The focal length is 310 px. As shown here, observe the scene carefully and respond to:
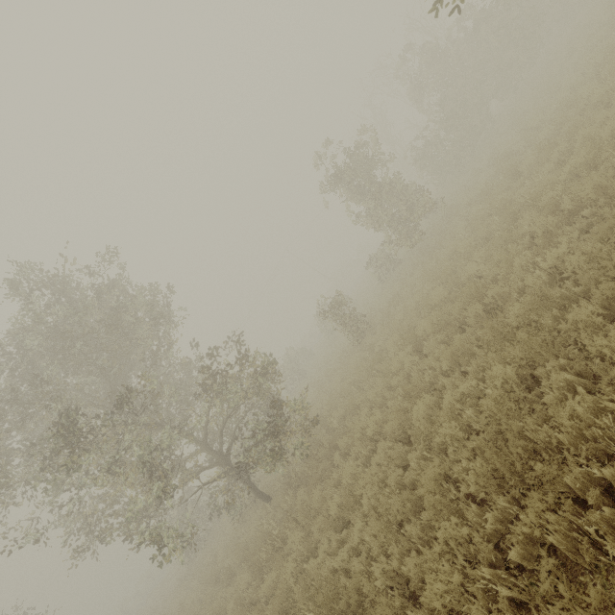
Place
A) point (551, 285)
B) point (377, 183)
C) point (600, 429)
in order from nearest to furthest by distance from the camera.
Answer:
point (600, 429) → point (551, 285) → point (377, 183)

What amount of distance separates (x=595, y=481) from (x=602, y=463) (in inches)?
11.1

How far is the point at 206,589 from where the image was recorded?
13539 millimetres

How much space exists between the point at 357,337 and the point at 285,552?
974 cm

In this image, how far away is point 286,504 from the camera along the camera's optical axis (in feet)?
32.7

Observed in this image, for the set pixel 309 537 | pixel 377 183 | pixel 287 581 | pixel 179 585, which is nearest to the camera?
pixel 287 581

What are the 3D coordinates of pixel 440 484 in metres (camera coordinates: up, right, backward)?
(-2.86, 2.14, -4.95)

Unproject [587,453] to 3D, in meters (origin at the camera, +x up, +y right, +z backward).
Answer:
(-1.57, 3.03, -3.32)

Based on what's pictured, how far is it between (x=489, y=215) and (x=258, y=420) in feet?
37.3

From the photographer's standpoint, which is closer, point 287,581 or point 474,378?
point 474,378

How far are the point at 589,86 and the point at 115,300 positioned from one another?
1606cm

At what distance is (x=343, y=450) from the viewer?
9.27 meters

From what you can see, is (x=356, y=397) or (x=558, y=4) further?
(x=558, y=4)

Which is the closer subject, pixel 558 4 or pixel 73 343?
pixel 73 343

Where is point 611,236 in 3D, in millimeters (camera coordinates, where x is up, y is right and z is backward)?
(1082, 4659, -4711)

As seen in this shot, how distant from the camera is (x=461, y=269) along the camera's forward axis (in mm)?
10023

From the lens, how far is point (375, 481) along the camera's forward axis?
6367 millimetres

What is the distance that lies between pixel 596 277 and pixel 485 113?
19.5m

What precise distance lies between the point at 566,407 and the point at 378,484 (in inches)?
157

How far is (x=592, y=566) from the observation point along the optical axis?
287cm

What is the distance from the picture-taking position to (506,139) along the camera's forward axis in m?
14.1

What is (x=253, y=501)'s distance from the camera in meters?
14.1
